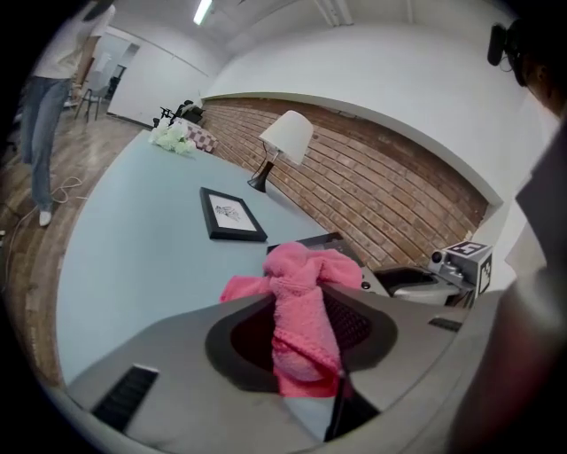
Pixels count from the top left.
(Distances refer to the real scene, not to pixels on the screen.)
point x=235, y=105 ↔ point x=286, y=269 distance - 2198 millimetres.
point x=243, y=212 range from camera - 294 millimetres.
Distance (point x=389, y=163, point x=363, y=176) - 152 millimetres.
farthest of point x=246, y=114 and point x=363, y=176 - Point x=246, y=114.
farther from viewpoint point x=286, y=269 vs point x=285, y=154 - Point x=285, y=154.
